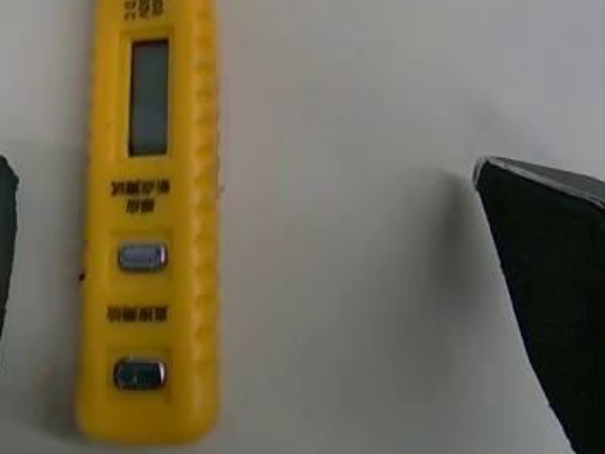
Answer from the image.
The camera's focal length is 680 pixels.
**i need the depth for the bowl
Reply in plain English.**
I can't see the bowl here.

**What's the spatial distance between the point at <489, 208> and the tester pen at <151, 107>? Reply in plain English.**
The real-world distance between the point at <489, 208> and the tester pen at <151, 107> is approximately 5.1cm.

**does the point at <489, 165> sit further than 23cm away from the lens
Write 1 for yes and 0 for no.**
0

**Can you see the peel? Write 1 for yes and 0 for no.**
0

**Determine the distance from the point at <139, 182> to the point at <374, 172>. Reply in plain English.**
The 3D distance between the point at <139, 182> and the point at <374, 172> comes to 3.8cm.

